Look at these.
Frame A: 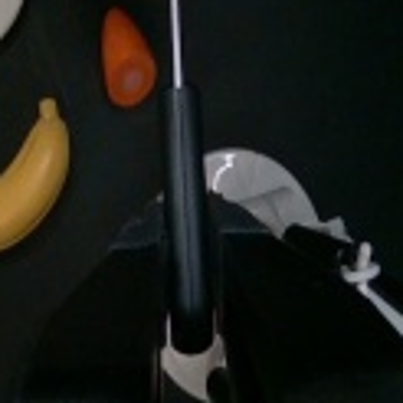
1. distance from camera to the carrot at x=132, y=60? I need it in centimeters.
32.8 centimetres
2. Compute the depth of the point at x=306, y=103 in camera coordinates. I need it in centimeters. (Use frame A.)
38.4 centimetres
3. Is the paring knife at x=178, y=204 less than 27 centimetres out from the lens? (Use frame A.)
yes
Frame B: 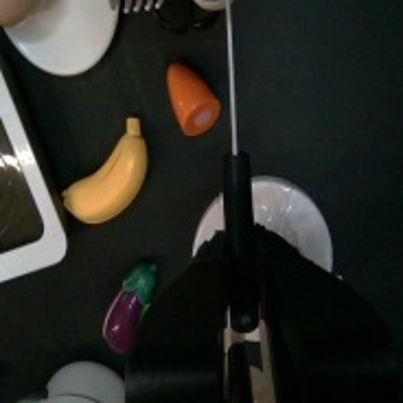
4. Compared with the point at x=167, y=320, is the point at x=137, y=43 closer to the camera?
no
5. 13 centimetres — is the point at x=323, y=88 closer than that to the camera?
no
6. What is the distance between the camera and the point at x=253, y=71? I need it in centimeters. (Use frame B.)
28.7 centimetres
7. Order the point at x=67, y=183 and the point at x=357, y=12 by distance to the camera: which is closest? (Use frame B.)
the point at x=357, y=12
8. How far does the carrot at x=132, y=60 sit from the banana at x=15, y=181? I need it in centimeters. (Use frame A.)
9.5 centimetres
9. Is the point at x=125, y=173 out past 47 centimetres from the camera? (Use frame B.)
no
